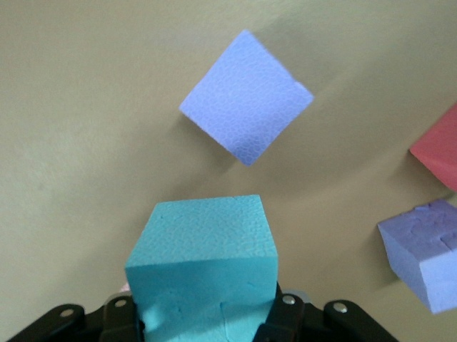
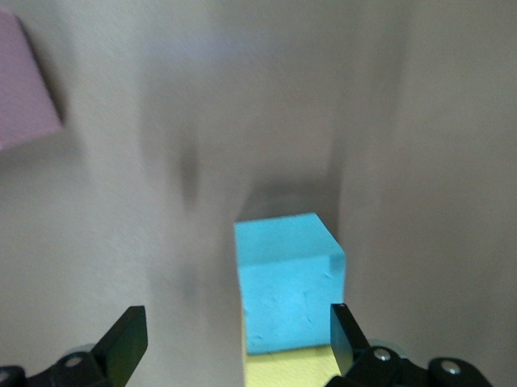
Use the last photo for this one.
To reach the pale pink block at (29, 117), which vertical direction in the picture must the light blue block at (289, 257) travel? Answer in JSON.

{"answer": "up"}

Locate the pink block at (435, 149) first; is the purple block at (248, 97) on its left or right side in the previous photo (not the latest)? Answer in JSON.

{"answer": "left"}

